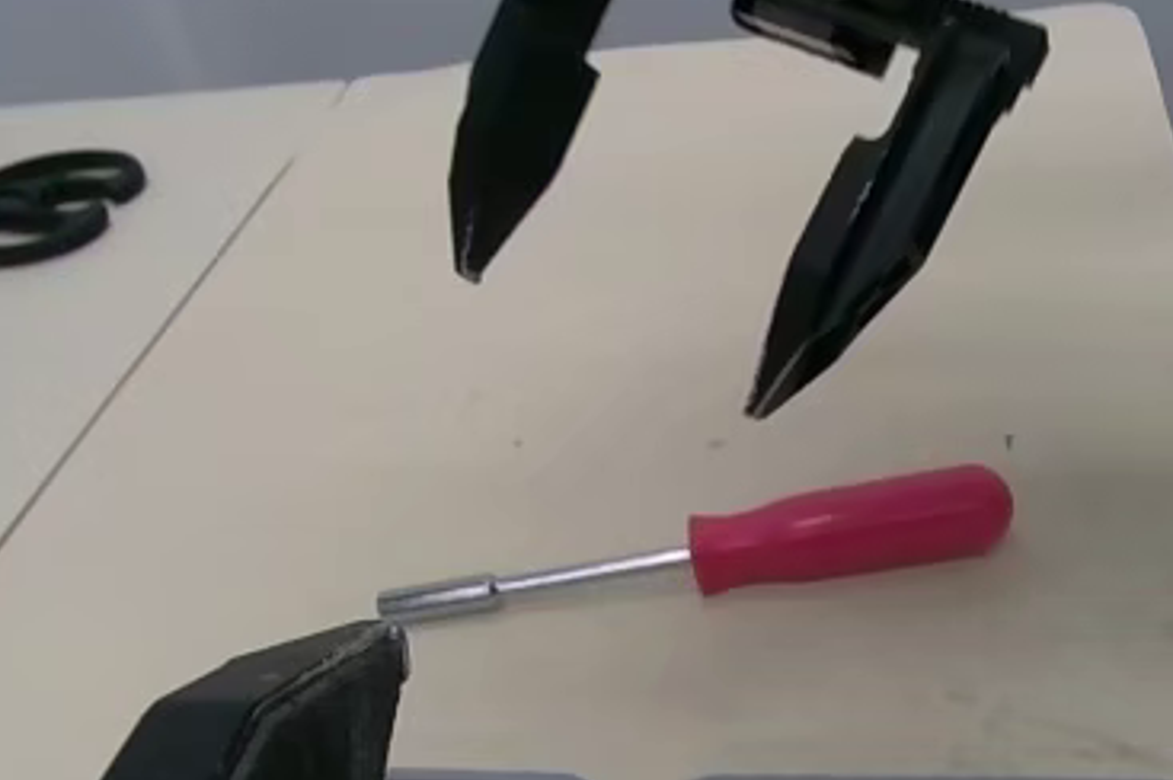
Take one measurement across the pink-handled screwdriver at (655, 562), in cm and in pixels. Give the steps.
Actual size ≈ 17.6 cm
Opposite edges: (378, 609), (1011, 503)
Apparent size = √((1011 - 378)² + (609 - 503)²) = 642 px
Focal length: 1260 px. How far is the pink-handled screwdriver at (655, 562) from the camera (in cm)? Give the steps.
Depth = focal length · actual size / apparent size = 1260 · 17.6 / 642 = 34.5 cm
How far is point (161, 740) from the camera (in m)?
0.072
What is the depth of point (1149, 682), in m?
0.302
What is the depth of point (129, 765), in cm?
7.0
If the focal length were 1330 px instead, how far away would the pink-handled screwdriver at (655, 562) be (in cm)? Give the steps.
Depth = focal length · actual size / apparent size = 1330 · 17.6 / 642 = 36.5 cm
